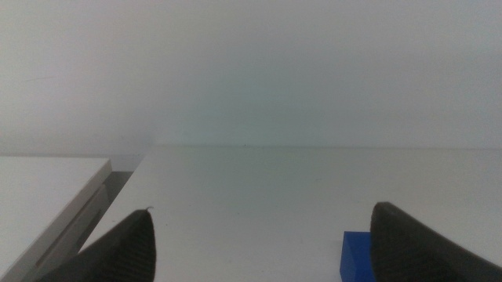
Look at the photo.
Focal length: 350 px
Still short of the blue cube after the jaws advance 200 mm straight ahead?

No.

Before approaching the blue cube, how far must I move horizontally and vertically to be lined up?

91 mm right, 145 mm down.

